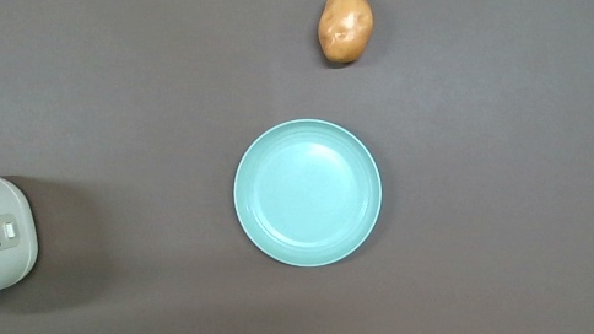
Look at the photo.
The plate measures 0.20 m across.
